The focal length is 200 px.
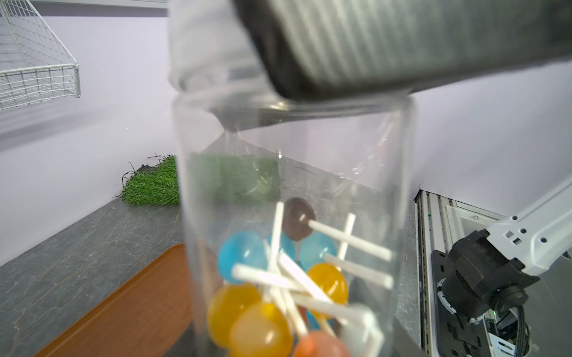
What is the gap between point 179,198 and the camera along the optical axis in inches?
19.61

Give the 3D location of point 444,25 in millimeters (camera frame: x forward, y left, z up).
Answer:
(57, -46, 41)

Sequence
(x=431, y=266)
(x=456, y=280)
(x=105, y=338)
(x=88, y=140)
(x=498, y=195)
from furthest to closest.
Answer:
(x=498, y=195) > (x=88, y=140) > (x=431, y=266) > (x=456, y=280) > (x=105, y=338)

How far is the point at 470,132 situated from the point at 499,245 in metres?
0.362

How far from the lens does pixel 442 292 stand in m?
0.360

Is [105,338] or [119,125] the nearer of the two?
[105,338]

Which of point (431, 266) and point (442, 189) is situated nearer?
point (431, 266)

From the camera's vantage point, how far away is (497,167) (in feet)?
1.700

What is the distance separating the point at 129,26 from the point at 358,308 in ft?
2.172

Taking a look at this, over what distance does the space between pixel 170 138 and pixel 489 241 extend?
0.756m

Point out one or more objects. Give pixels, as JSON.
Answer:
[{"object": "candies", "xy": [279, 279]}]

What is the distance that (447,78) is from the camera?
0.195ft

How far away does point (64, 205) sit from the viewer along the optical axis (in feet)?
1.483

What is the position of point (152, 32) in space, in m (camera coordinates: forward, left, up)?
(0.508, 0.335, 0.343)

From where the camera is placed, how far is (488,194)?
559 millimetres

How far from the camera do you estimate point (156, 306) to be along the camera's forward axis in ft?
1.092

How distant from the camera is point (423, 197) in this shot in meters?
0.598

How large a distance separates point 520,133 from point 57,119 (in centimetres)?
100.9
